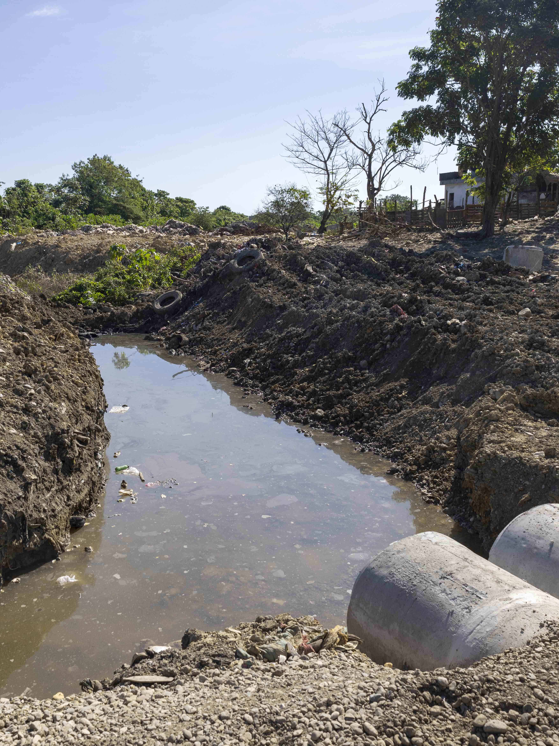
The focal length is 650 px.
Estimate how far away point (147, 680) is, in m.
3.834
